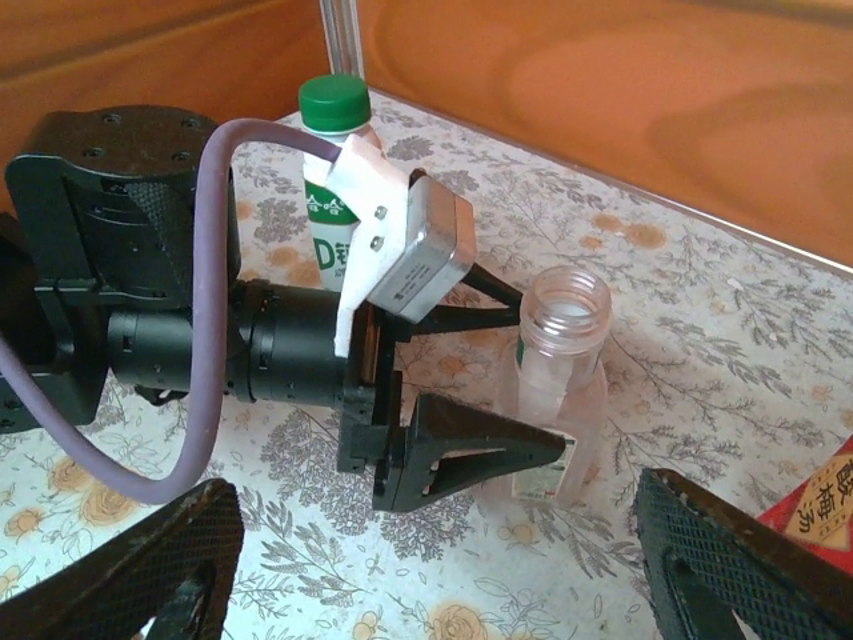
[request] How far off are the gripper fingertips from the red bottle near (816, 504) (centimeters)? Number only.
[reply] 22.7
